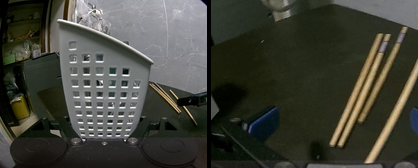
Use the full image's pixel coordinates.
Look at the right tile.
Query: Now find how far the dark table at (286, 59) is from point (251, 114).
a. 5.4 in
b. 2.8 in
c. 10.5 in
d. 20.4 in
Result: a. 5.4 in
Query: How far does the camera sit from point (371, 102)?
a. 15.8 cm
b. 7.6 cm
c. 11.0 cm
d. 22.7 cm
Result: d. 22.7 cm
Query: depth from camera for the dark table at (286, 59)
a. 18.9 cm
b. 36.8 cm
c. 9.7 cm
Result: b. 36.8 cm
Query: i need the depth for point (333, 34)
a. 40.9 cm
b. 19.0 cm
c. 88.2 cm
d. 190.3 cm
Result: a. 40.9 cm
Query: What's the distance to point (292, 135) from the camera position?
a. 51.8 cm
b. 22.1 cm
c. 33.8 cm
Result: b. 22.1 cm
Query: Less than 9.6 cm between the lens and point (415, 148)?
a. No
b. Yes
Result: a. No
